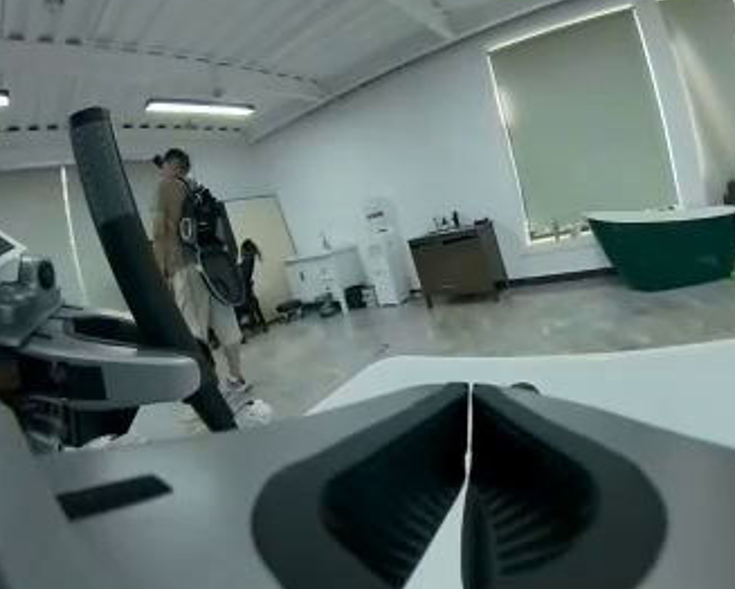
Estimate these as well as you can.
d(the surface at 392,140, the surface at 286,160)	1.92 meters
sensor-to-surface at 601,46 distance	2.09 meters
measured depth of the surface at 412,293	4.19 meters
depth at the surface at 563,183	2.81 meters
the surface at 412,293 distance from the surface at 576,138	2.60 meters
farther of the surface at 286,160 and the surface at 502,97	the surface at 286,160
